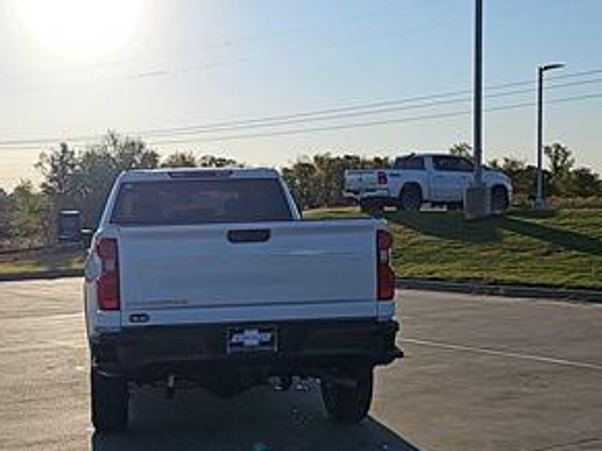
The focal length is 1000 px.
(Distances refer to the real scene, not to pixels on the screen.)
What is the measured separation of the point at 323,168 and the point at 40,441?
54.7m

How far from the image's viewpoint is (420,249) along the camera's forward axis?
2529cm

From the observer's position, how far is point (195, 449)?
7.12m

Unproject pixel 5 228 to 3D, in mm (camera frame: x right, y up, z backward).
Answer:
(-20037, -207, -66317)

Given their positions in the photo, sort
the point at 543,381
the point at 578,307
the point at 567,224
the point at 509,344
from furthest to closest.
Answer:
the point at 567,224, the point at 578,307, the point at 509,344, the point at 543,381

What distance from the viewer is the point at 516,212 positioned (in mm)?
28826

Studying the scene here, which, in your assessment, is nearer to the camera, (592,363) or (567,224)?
(592,363)

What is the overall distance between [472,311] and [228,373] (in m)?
10.3

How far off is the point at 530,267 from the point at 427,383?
12174mm

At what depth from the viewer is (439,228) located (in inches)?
1075

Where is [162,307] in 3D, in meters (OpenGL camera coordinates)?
(-0.93, -0.55, -6.64)

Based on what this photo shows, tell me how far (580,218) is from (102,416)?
20134mm

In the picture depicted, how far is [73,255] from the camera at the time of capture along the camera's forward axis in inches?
1476

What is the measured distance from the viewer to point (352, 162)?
204ft

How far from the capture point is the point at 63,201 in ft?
175

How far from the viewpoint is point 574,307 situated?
16.9 m

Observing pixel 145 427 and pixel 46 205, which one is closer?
pixel 145 427

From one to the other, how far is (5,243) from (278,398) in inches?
1492

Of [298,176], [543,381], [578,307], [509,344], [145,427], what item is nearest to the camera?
[145,427]

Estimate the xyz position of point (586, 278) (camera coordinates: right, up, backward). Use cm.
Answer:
(534, -100, -1944)

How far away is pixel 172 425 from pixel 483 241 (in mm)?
17963

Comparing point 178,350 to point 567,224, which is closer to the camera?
point 178,350

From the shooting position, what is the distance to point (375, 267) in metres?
6.99
